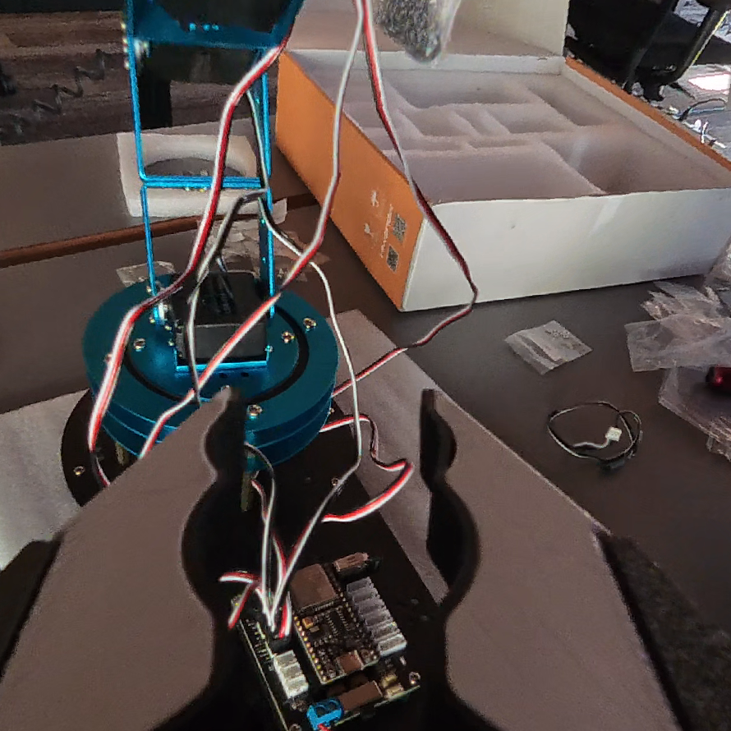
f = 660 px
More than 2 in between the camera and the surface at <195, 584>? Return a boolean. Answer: True
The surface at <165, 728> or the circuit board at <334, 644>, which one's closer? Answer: The surface at <165, 728>.
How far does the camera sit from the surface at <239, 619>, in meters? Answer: About 0.269 m.
